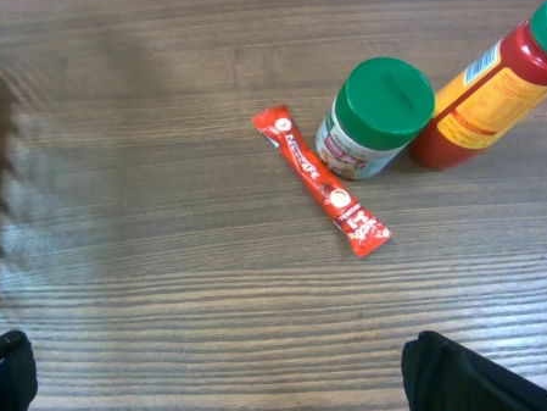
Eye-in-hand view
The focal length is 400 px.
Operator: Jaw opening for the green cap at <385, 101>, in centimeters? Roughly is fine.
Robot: 6 cm
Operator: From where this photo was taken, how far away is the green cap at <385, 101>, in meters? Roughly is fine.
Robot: Depth: 0.28 m.
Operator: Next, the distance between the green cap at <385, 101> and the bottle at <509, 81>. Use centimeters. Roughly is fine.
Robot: About 8 cm, straight-line.
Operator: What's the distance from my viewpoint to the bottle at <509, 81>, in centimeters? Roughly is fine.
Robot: Maybe 26 cm.
